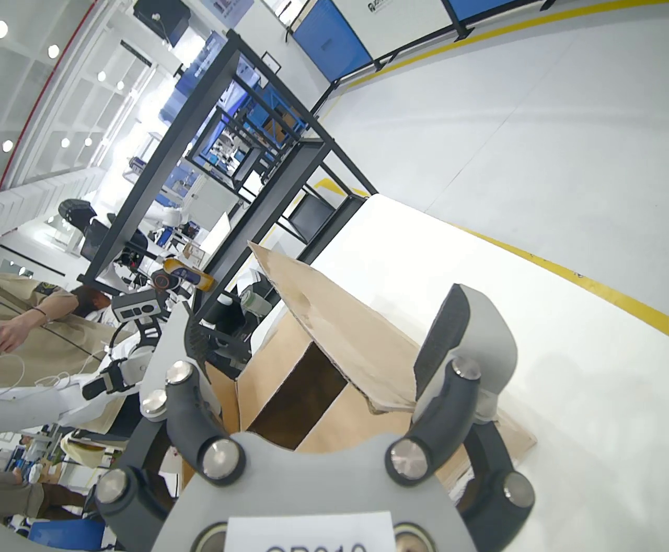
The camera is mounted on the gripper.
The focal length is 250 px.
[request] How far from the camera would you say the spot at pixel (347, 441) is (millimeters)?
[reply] 229 mm
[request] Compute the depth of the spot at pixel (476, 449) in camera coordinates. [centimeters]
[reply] 7 cm
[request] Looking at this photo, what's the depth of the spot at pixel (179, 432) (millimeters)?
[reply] 65 mm
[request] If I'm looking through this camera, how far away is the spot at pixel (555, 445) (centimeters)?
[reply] 23 cm
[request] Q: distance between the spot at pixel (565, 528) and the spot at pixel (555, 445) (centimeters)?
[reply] 7 cm
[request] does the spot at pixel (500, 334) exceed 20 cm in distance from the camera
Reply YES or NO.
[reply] NO
